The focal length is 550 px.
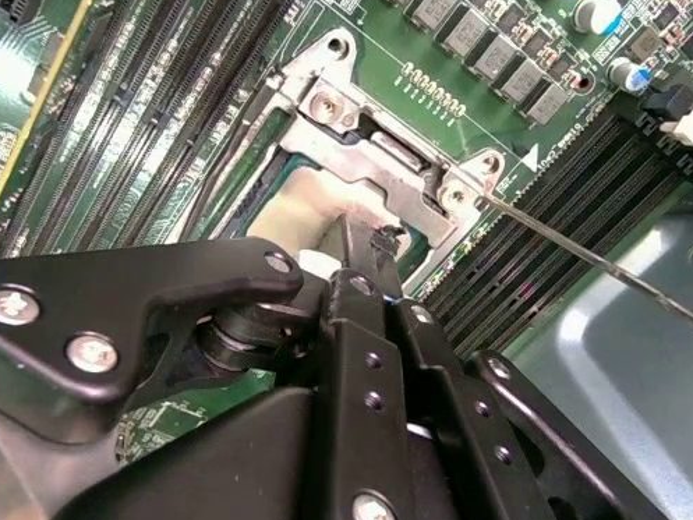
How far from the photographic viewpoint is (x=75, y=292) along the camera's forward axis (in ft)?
0.242

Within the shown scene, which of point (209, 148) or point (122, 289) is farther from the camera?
point (209, 148)

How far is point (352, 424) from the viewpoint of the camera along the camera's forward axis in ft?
0.244

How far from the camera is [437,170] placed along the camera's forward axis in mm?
161

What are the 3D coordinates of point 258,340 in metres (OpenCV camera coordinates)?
(-0.018, 0.016, 0.109)

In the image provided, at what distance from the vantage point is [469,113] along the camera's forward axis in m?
0.155

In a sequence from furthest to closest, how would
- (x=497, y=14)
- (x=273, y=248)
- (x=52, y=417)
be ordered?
(x=497, y=14) > (x=273, y=248) > (x=52, y=417)

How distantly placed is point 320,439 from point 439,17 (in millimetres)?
106

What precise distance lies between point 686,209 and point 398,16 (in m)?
0.114

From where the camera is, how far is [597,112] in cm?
16.1

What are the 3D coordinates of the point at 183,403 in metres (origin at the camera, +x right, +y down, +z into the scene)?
(-0.059, 0.052, 0.195)

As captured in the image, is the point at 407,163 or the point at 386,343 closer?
the point at 386,343

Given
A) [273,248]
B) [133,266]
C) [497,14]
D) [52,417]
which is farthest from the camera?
[497,14]

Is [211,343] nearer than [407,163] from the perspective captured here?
Yes

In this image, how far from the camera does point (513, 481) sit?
0.079 m

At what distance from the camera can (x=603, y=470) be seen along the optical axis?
0.101 meters

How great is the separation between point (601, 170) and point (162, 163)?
12.6cm

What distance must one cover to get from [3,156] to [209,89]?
0.191ft

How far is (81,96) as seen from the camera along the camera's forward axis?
134mm

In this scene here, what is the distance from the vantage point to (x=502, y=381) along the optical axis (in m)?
0.115

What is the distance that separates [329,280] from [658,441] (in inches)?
4.17

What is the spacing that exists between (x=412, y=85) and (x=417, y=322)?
64 mm

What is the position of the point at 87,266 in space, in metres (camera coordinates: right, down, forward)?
(-0.039, 0.001, 0.080)
